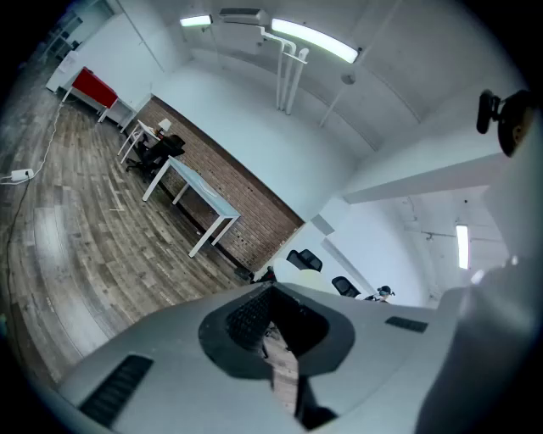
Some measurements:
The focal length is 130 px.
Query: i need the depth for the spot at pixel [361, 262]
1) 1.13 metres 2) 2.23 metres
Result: 2)
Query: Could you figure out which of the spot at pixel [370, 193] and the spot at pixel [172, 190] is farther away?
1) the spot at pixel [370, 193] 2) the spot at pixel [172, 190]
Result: 2)
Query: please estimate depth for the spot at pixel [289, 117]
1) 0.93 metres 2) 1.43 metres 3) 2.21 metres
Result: 3)
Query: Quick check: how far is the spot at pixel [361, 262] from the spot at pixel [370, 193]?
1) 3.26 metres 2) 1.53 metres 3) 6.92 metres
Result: 2)
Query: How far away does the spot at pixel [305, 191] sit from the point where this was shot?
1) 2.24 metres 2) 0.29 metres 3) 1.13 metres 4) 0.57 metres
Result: 1)
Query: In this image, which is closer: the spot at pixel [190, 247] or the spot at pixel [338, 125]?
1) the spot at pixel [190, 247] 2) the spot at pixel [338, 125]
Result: 1)
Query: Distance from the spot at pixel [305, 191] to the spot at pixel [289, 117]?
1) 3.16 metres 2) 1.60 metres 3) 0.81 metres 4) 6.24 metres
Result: 2)
